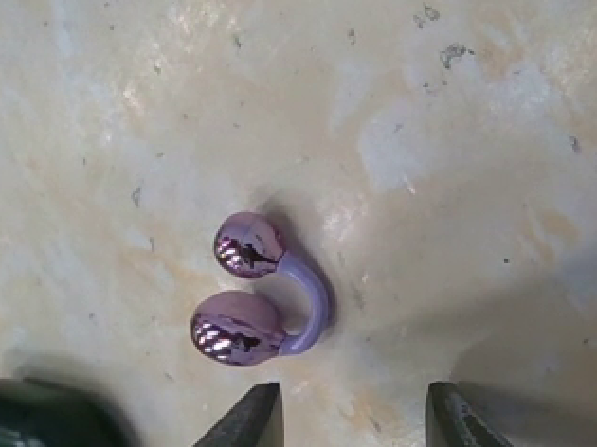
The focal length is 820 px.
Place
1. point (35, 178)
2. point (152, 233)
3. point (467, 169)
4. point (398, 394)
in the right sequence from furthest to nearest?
1. point (35, 178)
2. point (152, 233)
3. point (398, 394)
4. point (467, 169)

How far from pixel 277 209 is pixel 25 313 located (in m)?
0.113

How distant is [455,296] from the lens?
139 millimetres

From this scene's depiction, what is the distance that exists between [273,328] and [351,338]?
1.5cm

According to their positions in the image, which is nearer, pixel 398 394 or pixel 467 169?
pixel 467 169

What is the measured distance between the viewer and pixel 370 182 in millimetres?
143

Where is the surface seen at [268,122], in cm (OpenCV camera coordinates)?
(-0.5, -1.8, 15.5)

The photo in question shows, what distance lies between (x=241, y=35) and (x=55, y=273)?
10.1 cm

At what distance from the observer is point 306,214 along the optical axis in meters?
0.156

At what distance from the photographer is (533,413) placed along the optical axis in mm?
135

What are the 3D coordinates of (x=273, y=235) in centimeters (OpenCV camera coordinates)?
(-0.4, 0.3, 15.8)

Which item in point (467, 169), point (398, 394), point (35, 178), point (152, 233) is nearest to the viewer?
point (467, 169)

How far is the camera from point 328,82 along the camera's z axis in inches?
5.60

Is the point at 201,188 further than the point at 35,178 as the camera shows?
No

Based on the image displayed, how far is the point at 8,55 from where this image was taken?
0.204 metres

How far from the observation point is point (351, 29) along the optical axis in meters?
0.136

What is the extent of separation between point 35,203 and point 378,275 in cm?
10.8

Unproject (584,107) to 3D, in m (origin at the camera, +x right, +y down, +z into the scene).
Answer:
(0.040, -0.016, 0.113)

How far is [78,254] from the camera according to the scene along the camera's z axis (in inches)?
8.38

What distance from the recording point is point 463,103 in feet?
0.415

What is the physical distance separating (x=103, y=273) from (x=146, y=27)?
67 mm

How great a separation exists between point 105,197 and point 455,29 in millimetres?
102
